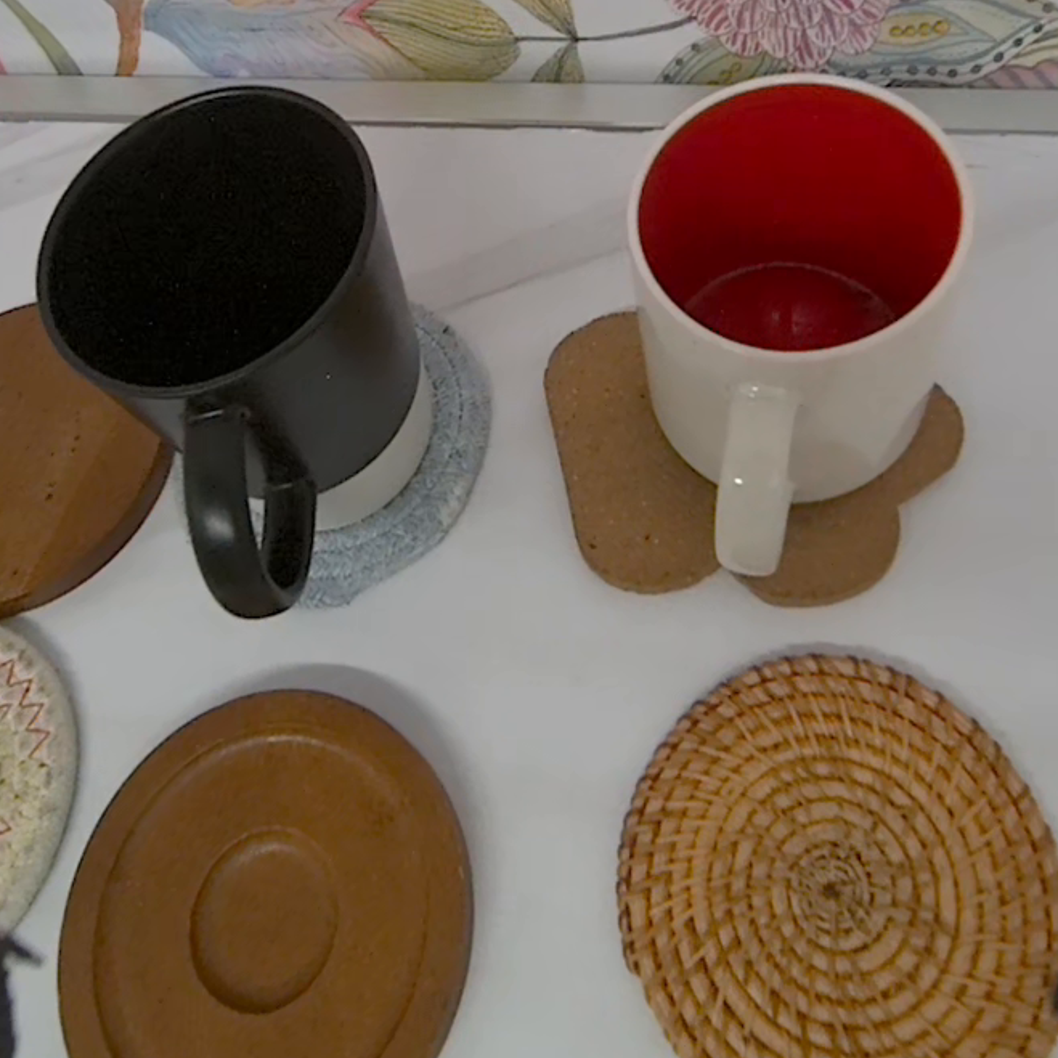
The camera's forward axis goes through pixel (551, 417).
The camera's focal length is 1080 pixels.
Q1. Output the position of the black mug relative to the camera: x, y, z in millimetres, axes x right, y down, z forward.
A1. -94, -24, 325

